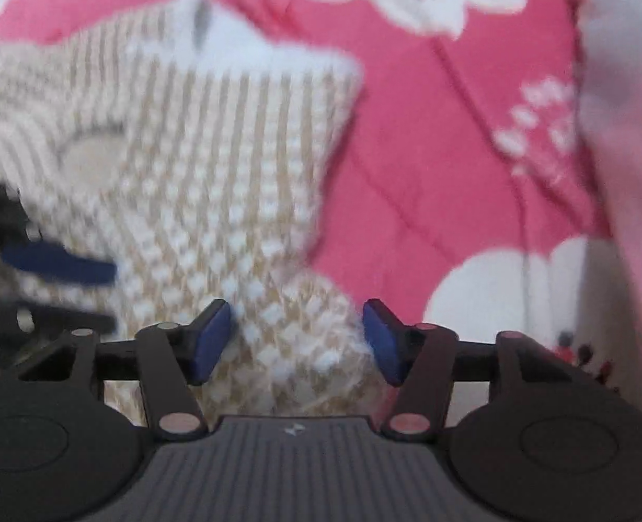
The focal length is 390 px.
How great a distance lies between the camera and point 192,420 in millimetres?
61

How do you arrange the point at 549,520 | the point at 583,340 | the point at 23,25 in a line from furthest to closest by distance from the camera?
the point at 23,25 → the point at 583,340 → the point at 549,520

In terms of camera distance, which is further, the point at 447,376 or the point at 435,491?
the point at 447,376

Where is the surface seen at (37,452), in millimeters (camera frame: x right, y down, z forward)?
(-43, 31, 43)

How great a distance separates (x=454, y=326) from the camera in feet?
0.578

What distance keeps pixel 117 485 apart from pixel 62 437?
0.048 ft

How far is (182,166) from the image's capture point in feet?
0.631

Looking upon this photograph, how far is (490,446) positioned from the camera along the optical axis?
5.3 cm

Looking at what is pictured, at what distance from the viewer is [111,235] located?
176 millimetres

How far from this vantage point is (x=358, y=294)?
0.185 meters

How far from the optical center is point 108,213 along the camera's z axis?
0.180 meters

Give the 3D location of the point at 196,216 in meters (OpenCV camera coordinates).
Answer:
(-0.060, -0.021, 0.180)

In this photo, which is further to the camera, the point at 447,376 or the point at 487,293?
the point at 487,293

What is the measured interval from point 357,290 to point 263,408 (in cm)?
7.2

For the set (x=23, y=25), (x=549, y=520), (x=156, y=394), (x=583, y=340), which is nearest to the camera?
(x=549, y=520)

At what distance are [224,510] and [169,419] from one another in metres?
0.022

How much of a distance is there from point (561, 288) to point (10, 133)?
352mm

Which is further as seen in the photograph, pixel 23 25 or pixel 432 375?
pixel 23 25

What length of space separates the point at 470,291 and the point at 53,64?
318 millimetres

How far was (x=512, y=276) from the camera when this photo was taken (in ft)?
0.599

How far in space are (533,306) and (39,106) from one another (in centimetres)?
33.0

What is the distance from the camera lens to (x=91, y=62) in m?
0.211

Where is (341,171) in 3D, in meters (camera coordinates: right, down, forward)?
(0.012, -0.050, 0.213)
